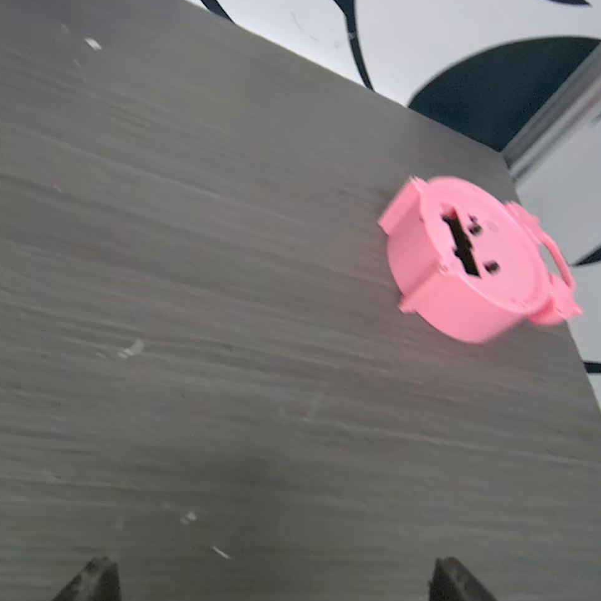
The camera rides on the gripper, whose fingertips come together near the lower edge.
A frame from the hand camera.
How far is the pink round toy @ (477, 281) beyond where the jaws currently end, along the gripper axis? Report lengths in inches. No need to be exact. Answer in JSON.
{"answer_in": 7}
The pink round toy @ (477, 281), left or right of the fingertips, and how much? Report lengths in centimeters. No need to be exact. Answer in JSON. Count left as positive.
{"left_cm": -10}
